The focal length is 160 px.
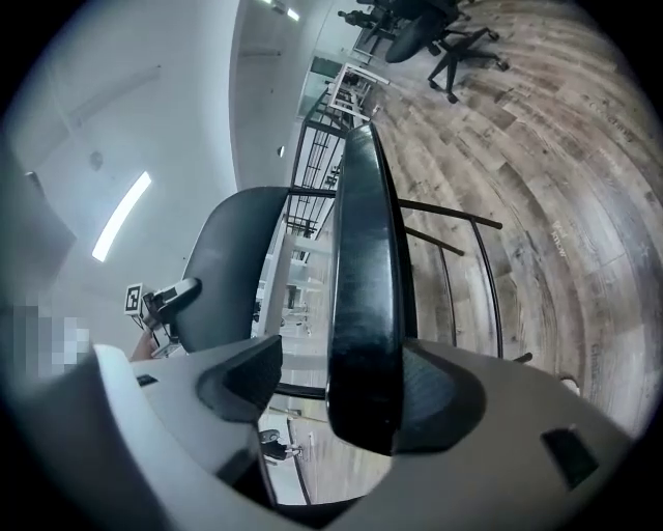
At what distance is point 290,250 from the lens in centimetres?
66.6

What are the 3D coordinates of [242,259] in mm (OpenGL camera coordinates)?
(-178, 2, -287)

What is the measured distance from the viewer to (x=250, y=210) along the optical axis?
320 mm

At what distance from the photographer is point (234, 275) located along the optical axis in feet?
0.91

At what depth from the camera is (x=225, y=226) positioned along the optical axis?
30.2cm

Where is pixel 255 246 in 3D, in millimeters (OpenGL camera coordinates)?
(-157, 30, -299)

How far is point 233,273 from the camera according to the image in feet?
0.91

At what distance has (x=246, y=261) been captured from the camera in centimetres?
28.7

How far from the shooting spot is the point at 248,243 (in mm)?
297

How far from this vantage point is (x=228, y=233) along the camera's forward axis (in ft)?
0.97

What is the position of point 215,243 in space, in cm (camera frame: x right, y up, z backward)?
(-24.8, 3.8, -28.7)

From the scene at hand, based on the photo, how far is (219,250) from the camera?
0.28 metres
